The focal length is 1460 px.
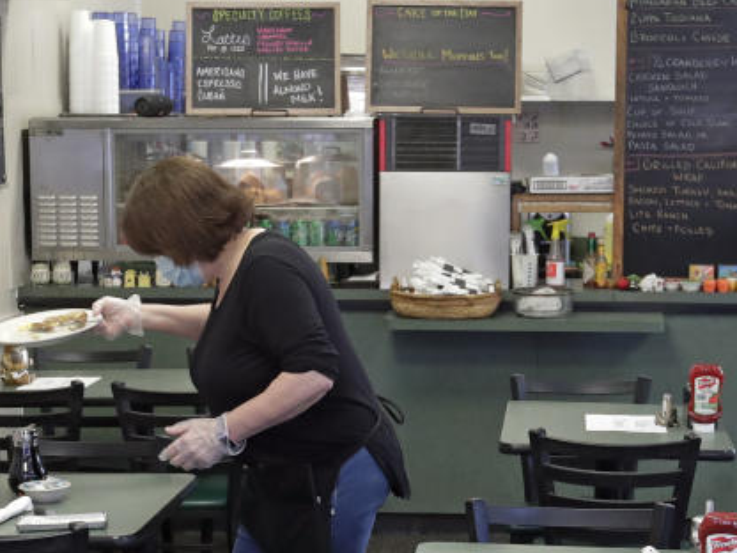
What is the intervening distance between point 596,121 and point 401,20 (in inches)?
106

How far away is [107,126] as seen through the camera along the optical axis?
20.3 feet

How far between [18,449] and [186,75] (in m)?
3.03

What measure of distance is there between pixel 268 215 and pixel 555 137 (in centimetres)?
296

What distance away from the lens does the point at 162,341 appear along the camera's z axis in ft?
20.0

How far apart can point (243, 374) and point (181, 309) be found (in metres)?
0.59

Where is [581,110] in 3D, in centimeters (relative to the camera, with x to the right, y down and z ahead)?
(126, -97, 859)

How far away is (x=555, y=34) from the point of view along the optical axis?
8648mm

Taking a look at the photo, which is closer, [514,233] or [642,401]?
[642,401]

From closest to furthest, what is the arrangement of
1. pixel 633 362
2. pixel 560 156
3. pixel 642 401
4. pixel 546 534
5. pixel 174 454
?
pixel 174 454, pixel 546 534, pixel 642 401, pixel 633 362, pixel 560 156

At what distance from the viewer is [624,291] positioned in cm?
586

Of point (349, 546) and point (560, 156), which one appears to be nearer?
point (349, 546)

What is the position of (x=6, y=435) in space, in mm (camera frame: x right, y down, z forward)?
(-1067, 467, 4295)

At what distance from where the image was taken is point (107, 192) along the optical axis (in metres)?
6.20

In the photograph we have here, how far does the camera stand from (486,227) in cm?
607

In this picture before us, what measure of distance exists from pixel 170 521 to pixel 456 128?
2059mm

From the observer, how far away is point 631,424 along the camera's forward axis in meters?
4.48

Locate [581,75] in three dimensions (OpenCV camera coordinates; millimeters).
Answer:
(1217, -1146, 8318)

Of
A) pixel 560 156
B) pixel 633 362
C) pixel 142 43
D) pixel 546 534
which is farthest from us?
pixel 560 156

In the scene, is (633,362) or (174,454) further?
(633,362)

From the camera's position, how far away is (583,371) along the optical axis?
5822 millimetres

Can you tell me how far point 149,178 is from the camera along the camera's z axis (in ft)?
10.5

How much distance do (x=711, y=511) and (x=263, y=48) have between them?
155 inches
